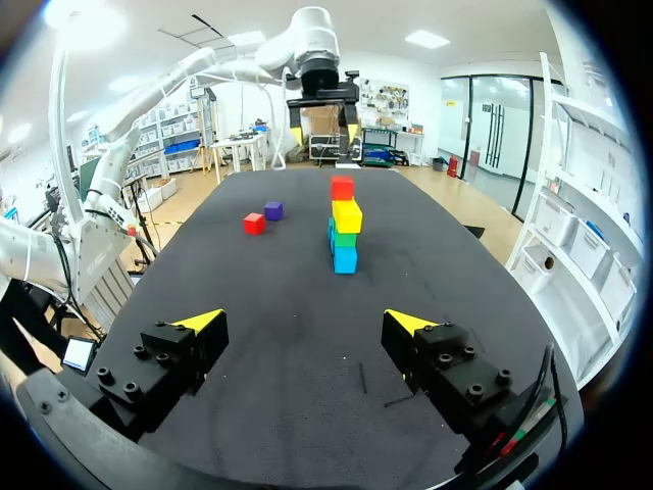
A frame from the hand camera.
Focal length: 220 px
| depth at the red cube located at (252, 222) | 15 in |
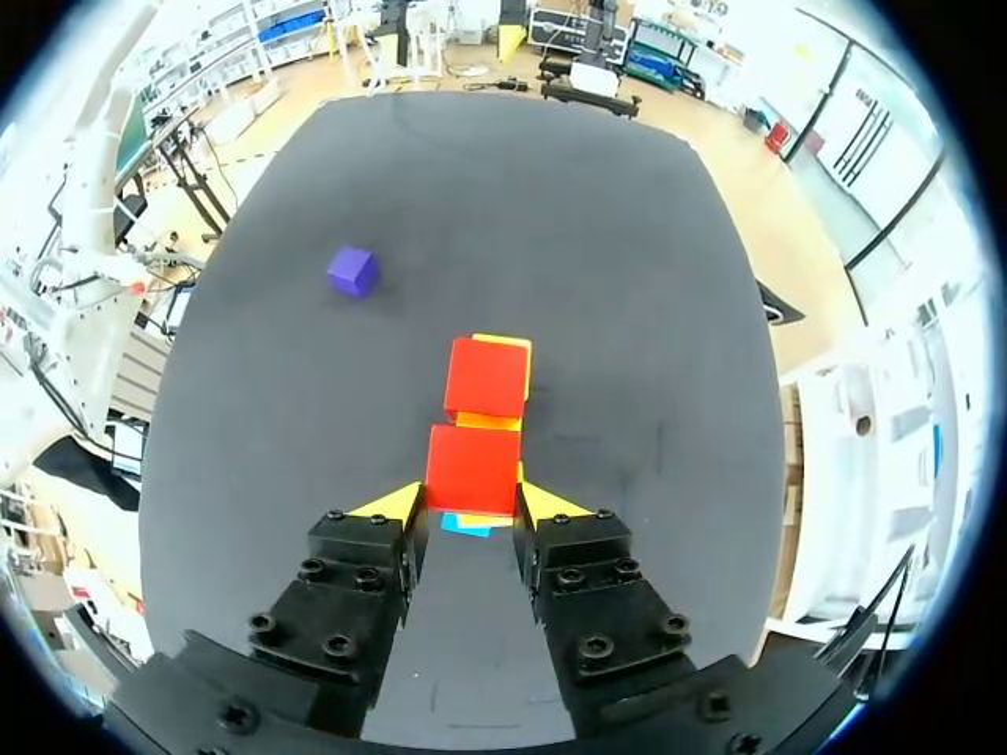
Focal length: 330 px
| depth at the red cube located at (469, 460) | 4 in |
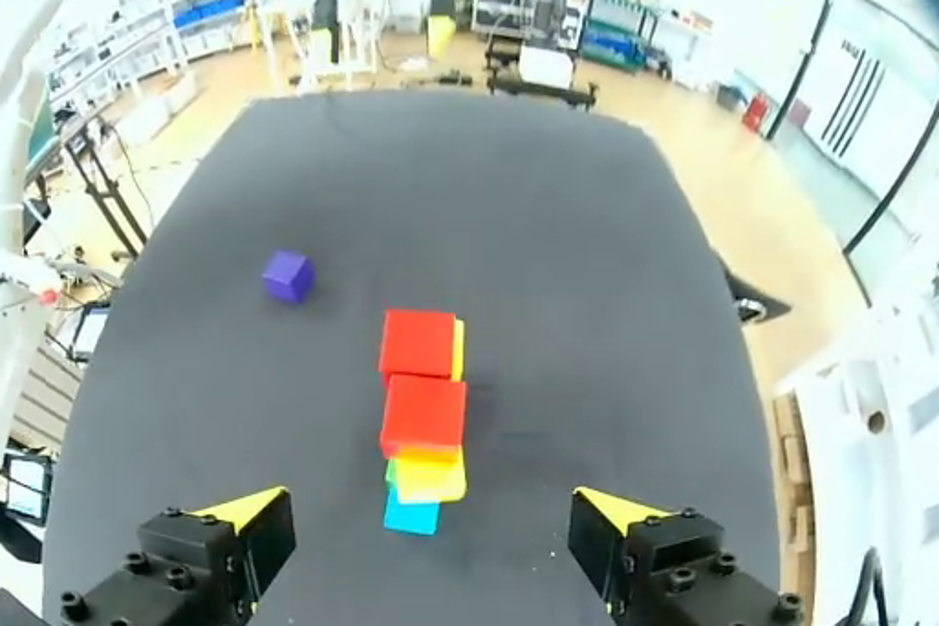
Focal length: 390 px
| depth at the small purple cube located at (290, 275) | 11 in |
